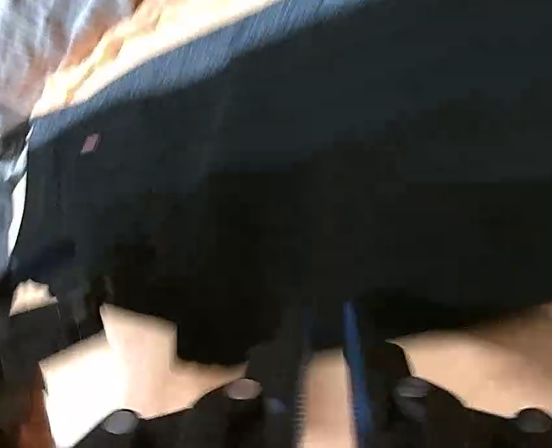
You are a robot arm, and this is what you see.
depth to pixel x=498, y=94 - 11.8cm.
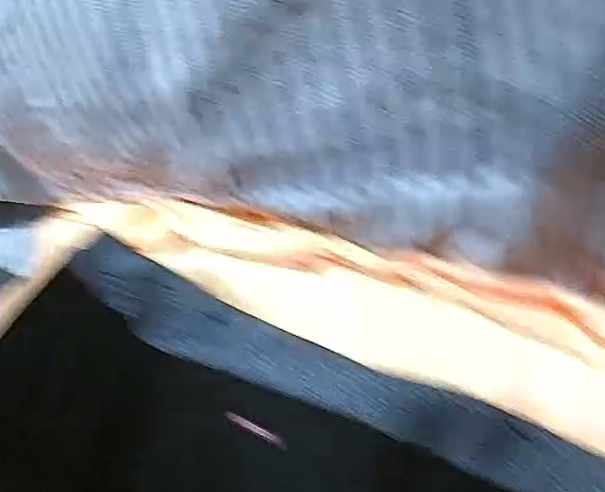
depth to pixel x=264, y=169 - 28.1cm.
